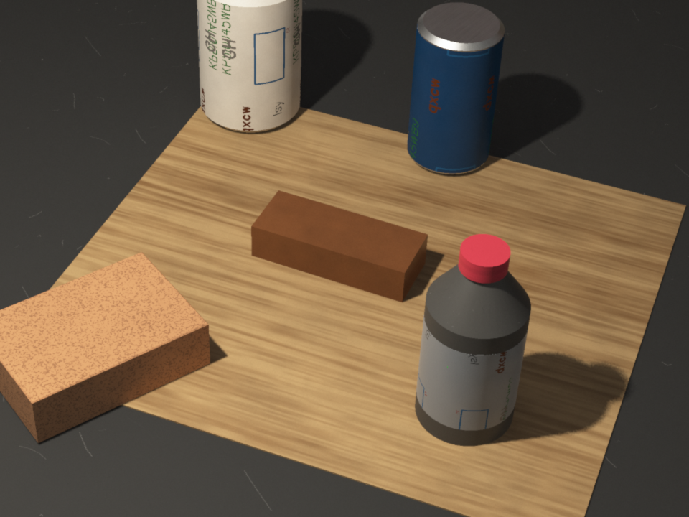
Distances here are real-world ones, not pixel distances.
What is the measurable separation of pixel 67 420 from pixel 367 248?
9.68 inches

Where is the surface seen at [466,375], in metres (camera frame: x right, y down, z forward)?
(0.074, 0.072, 0.865)

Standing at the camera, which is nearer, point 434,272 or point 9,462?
point 9,462

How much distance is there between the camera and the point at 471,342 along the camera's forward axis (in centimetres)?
84.7

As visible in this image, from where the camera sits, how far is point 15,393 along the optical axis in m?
0.895

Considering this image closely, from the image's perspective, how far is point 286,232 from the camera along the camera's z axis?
1017 mm

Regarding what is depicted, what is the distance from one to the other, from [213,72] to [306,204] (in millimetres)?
153

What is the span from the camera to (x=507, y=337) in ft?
2.784

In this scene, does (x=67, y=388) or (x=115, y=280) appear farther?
(x=115, y=280)

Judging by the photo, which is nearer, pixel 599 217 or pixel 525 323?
pixel 525 323

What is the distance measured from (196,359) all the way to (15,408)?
0.121 meters

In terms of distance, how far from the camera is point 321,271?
3.345 ft

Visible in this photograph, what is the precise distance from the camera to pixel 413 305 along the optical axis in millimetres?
1005

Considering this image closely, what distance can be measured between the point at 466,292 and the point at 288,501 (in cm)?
16.9

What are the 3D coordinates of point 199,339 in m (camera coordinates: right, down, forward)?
(-0.095, 0.054, 0.932)

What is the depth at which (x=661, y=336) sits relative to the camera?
992 mm

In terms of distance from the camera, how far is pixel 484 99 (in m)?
1.078
